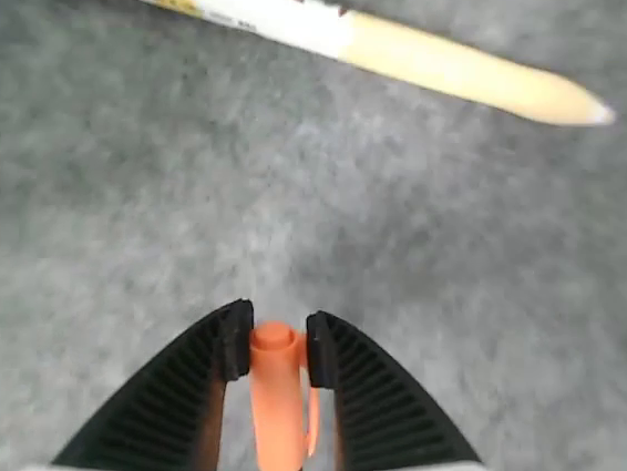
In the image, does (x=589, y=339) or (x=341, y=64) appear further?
(x=589, y=339)

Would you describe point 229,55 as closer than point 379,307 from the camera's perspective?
Yes

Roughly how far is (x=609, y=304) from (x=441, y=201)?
0.200 feet

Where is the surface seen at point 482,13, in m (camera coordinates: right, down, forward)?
(0.039, -0.052, 0.118)

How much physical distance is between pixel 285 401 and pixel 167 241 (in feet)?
0.17

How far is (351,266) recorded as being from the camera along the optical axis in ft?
0.46

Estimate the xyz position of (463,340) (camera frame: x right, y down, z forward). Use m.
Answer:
(0.044, 0.031, 0.148)

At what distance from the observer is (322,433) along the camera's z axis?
6.34 inches

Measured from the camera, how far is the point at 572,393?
0.16m

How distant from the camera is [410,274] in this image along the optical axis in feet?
0.46

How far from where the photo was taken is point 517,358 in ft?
0.49

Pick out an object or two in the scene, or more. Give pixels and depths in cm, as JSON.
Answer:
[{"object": "orange pen", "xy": [277, 419], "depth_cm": 12.3}]

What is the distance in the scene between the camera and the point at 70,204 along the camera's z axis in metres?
0.13

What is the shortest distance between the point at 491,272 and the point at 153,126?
9.9 centimetres

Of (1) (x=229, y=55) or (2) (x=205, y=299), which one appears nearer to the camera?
(1) (x=229, y=55)

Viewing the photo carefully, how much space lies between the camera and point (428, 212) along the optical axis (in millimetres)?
134

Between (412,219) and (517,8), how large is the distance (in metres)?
0.06

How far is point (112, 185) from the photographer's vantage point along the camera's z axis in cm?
12.8
